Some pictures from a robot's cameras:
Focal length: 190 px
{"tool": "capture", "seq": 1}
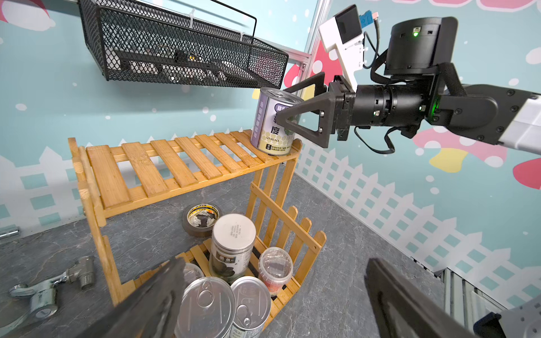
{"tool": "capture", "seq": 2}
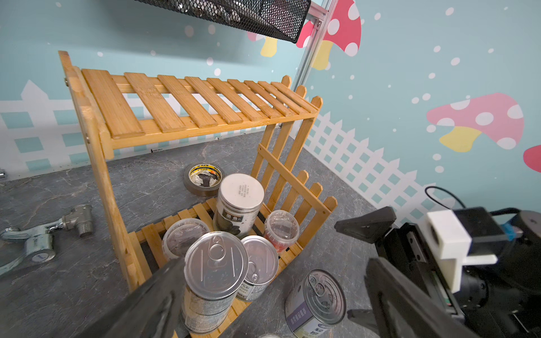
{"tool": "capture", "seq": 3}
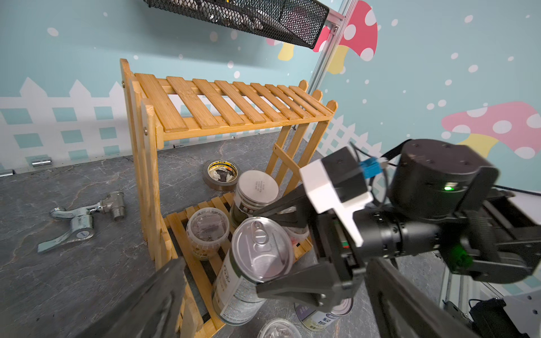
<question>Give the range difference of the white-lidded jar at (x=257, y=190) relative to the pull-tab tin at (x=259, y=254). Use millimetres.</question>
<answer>164 mm</answer>
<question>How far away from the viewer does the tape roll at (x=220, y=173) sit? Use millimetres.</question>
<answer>522 mm</answer>
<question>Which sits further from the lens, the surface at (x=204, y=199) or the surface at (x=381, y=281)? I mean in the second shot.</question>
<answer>the surface at (x=204, y=199)</answer>
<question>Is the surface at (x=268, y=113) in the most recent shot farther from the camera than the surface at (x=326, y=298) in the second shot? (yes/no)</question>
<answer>no</answer>
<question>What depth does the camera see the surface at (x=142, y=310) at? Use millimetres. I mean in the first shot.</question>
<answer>69 mm</answer>
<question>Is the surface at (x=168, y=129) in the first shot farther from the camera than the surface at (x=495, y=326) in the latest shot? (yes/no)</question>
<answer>yes</answer>
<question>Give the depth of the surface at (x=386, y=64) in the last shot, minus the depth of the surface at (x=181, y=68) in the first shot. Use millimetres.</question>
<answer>300 mm</answer>
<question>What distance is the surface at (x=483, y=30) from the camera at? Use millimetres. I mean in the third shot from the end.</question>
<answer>466 mm</answer>
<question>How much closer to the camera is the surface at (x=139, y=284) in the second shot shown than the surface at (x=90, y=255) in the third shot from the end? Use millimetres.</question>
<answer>205 mm</answer>
